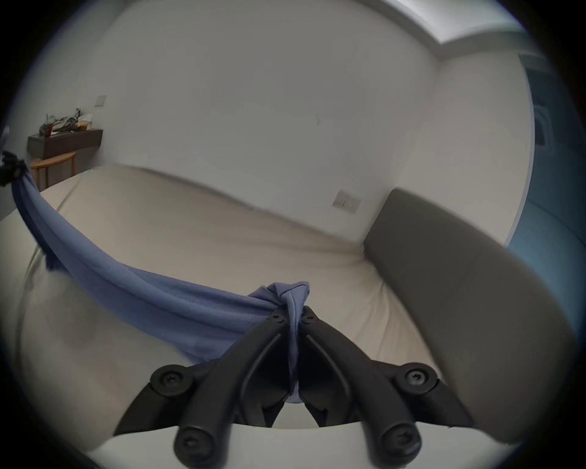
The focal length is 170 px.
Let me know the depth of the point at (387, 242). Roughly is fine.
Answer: The estimated depth of the point at (387, 242) from the camera is 971 mm.
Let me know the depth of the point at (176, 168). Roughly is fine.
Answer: The estimated depth of the point at (176, 168) from the camera is 919 mm.
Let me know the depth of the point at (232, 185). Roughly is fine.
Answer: The estimated depth of the point at (232, 185) from the camera is 1008 mm.
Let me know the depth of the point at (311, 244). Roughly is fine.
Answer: The estimated depth of the point at (311, 244) from the camera is 871 mm.
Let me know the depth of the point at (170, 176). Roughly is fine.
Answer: The estimated depth of the point at (170, 176) from the camera is 904 mm.
